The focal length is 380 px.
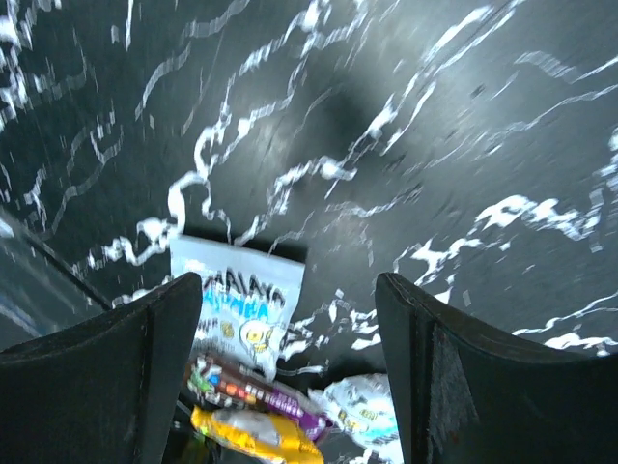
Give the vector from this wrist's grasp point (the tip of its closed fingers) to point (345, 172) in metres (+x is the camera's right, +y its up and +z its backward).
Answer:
(0.029, 0.054, -0.078)

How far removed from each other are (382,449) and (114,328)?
0.294 m

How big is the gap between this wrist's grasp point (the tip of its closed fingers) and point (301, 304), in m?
0.124

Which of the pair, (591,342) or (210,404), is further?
(210,404)

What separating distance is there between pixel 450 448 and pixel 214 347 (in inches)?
8.90

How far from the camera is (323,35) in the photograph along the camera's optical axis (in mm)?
199

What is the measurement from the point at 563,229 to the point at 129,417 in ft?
0.790

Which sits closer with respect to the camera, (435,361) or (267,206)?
(435,361)

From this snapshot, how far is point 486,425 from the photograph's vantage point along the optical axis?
6.6 cm

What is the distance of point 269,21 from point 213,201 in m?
0.110

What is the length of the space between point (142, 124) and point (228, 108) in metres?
0.056

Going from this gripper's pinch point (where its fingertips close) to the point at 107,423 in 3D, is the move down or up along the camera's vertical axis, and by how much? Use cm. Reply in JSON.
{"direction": "down", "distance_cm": 2.1}

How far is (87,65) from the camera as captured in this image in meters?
0.221

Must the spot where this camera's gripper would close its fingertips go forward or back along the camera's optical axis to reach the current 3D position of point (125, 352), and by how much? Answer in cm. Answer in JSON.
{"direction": "back", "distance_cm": 6.6}

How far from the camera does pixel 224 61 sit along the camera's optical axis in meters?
0.211

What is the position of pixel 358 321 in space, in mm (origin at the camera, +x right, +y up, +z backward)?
(35, -60, -268)

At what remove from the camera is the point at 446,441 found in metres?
0.083

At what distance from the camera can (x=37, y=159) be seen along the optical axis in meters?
0.250

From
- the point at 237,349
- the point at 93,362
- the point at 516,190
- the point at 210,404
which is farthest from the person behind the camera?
the point at 210,404

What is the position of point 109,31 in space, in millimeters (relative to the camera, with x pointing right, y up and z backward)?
(-113, 115, -212)

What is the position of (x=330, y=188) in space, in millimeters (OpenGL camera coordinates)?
(13, 28, -232)

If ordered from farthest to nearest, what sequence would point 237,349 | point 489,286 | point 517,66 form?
point 237,349 > point 489,286 > point 517,66

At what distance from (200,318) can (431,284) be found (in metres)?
0.162

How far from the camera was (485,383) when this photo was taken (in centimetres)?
6.5

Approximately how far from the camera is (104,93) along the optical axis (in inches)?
8.91

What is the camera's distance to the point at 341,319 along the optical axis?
0.883ft

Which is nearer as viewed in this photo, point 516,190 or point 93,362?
point 93,362
